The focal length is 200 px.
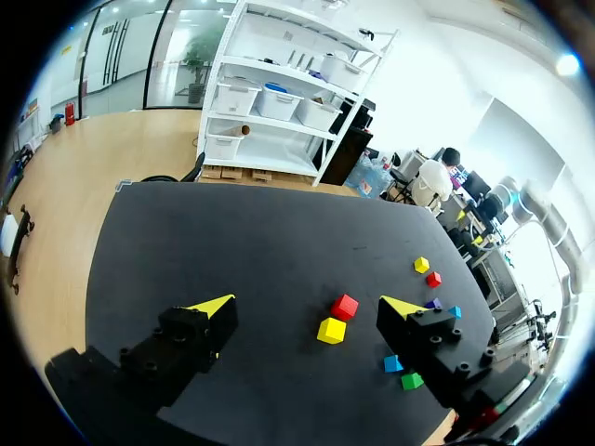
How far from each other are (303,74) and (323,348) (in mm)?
1506

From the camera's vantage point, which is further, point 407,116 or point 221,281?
point 407,116

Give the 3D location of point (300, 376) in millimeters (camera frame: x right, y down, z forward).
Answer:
(-8, 210, 216)

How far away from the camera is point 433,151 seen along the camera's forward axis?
8.866 ft

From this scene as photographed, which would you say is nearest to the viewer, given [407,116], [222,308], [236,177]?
[222,308]

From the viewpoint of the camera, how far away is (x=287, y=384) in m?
0.202

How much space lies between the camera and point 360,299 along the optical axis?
0.347 metres

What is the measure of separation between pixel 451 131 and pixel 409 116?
1120 mm

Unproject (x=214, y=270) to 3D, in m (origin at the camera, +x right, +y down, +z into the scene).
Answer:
(-0.144, 0.068, 0.276)

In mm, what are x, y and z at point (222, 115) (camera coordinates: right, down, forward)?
(-580, -771, 1104)

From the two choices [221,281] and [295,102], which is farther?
[295,102]

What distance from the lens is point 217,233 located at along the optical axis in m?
0.322

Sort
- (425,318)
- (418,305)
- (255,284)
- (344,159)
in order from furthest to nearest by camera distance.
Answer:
1. (344,159)
2. (418,305)
3. (255,284)
4. (425,318)

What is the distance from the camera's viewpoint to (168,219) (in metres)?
0.293

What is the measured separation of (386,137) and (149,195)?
2.768m

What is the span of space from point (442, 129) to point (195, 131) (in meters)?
3.683

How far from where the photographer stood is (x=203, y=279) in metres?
0.259

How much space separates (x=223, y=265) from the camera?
0.950 ft

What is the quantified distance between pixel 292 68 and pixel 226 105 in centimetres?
55.5

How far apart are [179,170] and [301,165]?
1.168 m

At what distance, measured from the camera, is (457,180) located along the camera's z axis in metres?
2.128

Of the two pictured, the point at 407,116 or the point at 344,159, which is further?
the point at 407,116

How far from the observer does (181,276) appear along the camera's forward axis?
0.245m
